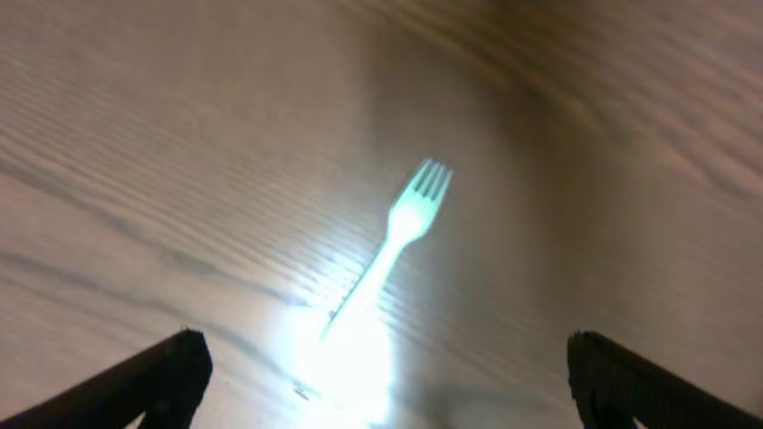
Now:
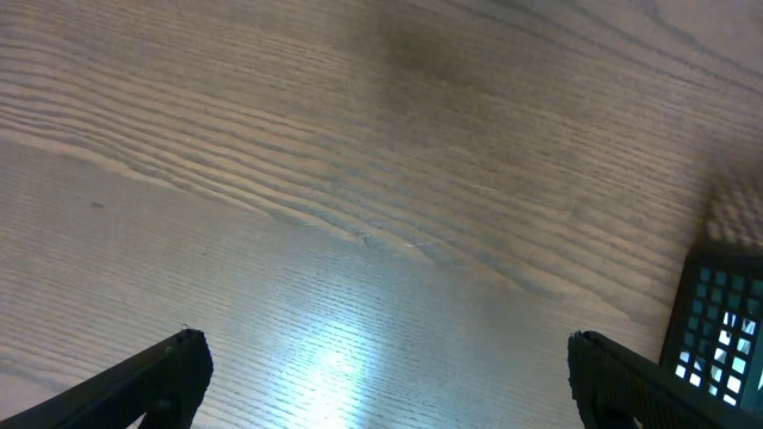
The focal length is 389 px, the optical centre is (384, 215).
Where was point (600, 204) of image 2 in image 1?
out of view
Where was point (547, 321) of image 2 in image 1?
[720, 224]
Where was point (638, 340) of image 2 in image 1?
out of view
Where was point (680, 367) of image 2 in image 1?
out of view
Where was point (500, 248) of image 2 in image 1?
[686, 125]
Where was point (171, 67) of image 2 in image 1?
out of view
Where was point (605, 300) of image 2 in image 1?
out of view
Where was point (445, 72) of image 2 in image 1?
out of view
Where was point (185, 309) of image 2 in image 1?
[276, 145]
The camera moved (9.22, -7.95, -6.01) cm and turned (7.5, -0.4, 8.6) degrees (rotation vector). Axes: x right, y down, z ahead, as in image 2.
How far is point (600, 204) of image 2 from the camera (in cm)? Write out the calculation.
In image 1: out of view, so can't triangulate
Depth: about 30.4 cm
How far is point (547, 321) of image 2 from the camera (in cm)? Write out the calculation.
In image 1: (720, 224)
Lens distortion: small
Without the rotation = (720, 224) rotated by (-7.5, 0.4, -8.6) degrees = (727, 224)
Disparity in x = 727 - 547 = 180 px
Pixels from centre = 727 - 384 = 343 px
Depth = (focal length * move right - pixels from centre * move ahead) / disparity = (389 * 9.22 - 343 * (-6.01)) / 180 = (3586.58 - (-2061.43)) / 180 = 5648.01 / 180 = 31.4 cm
